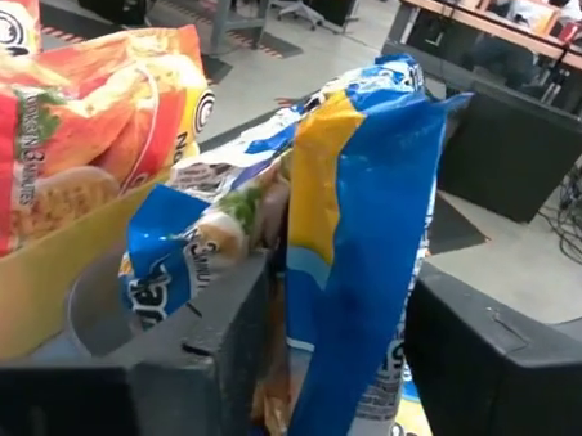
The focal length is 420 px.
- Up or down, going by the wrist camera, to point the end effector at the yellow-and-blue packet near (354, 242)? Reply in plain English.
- Seen from the hand camera, aiming at the yellow-and-blue packet near (354, 242) calls for a shift up.
